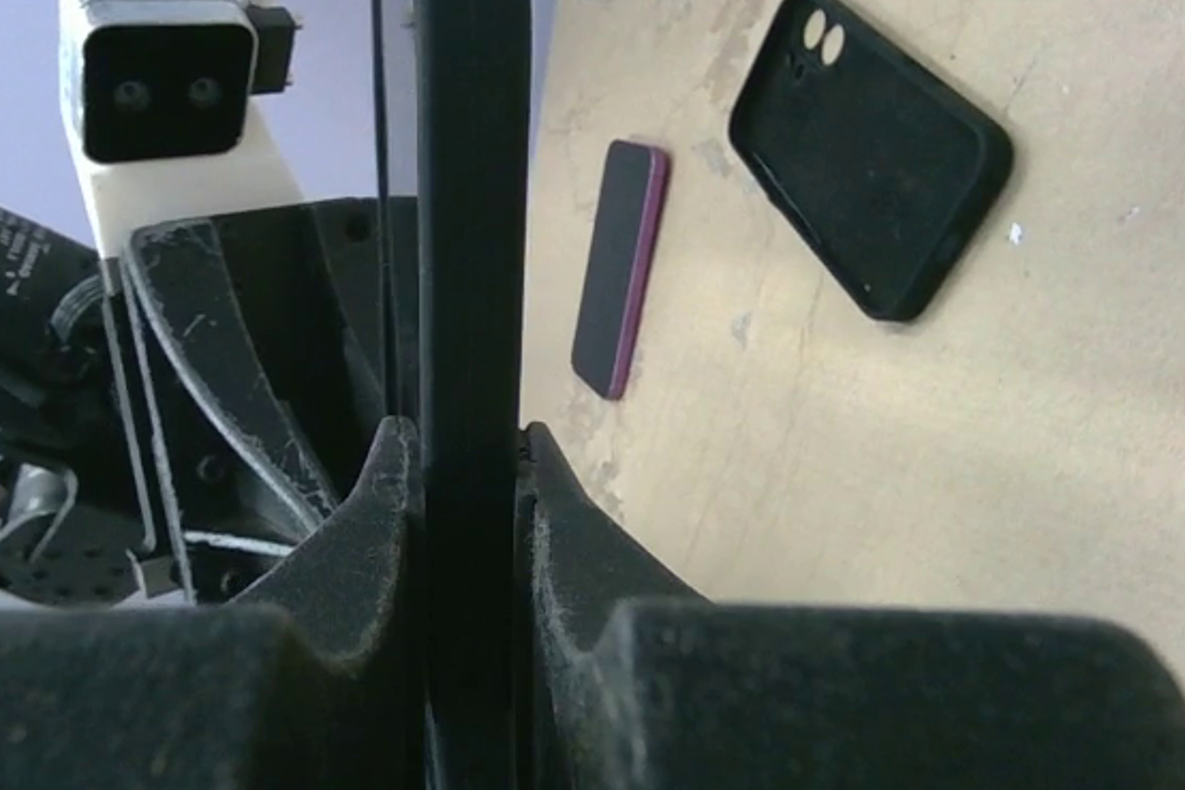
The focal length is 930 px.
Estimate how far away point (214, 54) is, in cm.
22.7
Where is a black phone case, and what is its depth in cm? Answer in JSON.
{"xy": [873, 153], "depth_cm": 34.2}
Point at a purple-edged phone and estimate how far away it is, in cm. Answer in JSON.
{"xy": [636, 174], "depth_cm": 51.9}
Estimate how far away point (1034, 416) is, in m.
0.270
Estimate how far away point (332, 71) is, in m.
0.715
